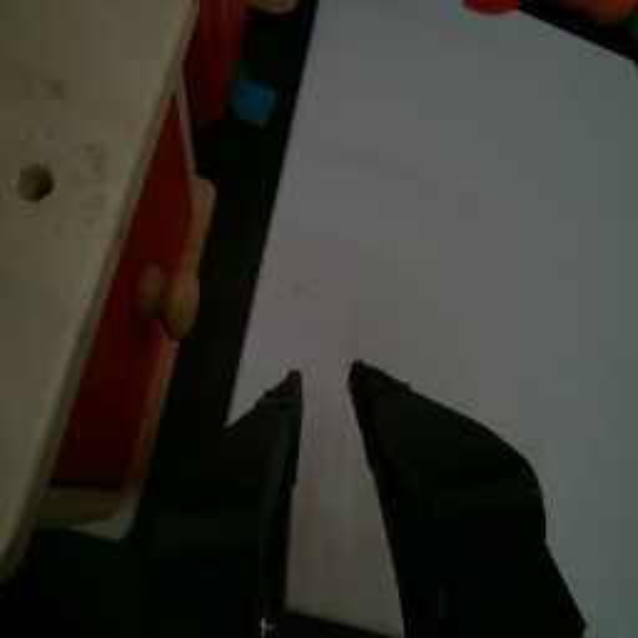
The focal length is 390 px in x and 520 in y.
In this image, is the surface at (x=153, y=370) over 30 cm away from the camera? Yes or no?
no
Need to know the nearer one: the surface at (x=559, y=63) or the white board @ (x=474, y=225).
the white board @ (x=474, y=225)
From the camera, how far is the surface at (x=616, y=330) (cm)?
24 cm
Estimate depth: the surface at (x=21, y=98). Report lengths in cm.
10 cm
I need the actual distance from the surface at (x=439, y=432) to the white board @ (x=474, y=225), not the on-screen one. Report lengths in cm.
18 cm
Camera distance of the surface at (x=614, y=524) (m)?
0.21 m
